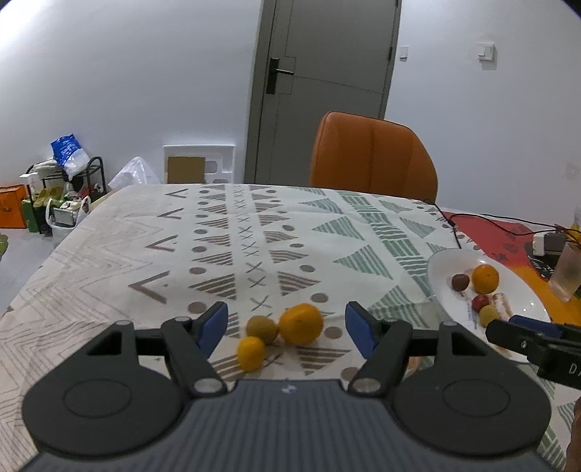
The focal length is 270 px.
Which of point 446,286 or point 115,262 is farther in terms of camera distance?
point 446,286

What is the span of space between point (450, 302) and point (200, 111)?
5.338 feet

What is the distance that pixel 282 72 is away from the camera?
4.569ft

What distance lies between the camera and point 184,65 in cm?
127.1

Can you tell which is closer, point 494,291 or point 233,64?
point 494,291

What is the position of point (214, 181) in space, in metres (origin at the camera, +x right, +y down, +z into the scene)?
(-0.473, -0.390, 1.649)

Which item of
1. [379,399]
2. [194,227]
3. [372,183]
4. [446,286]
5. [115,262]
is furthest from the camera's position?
[372,183]

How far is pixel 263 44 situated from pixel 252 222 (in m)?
1.448

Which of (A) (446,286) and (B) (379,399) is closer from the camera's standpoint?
(B) (379,399)

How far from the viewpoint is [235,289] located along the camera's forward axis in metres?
0.272

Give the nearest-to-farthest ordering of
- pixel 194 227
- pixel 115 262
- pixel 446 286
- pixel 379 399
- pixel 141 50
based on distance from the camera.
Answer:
1. pixel 379 399
2. pixel 115 262
3. pixel 446 286
4. pixel 194 227
5. pixel 141 50

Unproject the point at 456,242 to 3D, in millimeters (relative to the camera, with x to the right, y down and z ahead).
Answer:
(311, 0, 432)

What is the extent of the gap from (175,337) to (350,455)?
0.067 meters

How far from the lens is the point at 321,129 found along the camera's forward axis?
28.11 inches

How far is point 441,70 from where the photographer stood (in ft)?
3.322

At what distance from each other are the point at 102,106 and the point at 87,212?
0.700 meters

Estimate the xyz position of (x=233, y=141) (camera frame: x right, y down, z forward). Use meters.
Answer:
(-0.343, -0.629, 1.584)

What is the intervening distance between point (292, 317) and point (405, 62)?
176.2 centimetres

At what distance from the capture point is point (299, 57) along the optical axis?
53.39 inches

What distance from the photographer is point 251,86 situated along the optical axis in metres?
1.416

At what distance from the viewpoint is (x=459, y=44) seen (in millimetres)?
827

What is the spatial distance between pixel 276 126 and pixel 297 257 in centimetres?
144.8

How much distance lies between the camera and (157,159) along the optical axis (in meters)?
1.543
